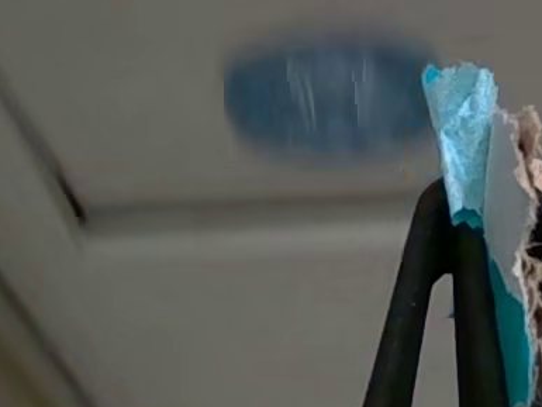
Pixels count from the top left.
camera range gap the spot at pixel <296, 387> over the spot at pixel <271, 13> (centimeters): 30.5
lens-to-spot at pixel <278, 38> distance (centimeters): 39.0
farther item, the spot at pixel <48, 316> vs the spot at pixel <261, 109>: spot at pixel <48, 316>
